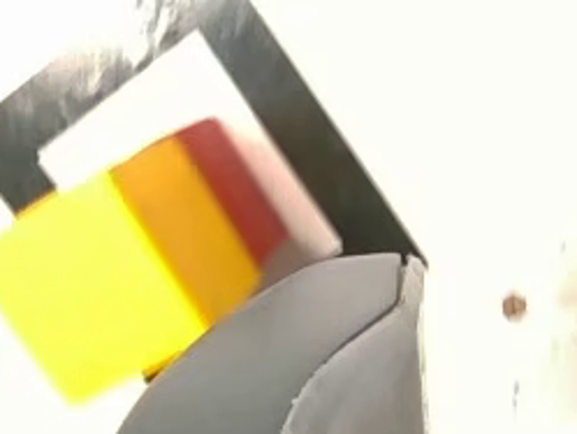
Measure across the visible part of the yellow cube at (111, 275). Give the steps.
True span ≈ 5.5 cm
Edges: (20, 337), (218, 204)
Apparent span = √((218 - 20)² + (337 - 204)²) = 239 px
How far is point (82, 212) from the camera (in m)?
0.18
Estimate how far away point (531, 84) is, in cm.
24.0
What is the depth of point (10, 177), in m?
0.27
